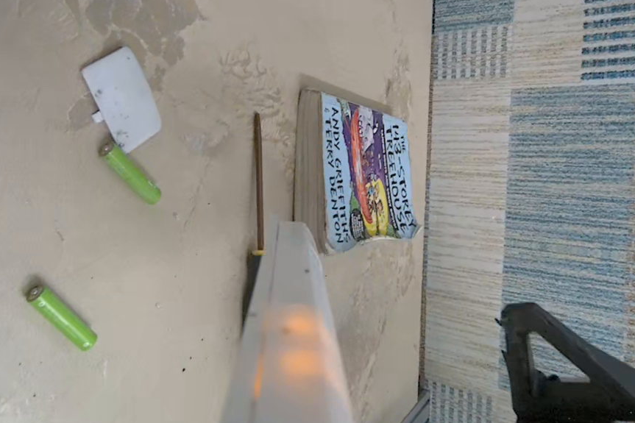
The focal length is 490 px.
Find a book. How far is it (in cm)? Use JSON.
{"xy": [352, 140], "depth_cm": 45.8}
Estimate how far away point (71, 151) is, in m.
0.256
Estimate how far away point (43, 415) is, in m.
0.252
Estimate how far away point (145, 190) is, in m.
0.285
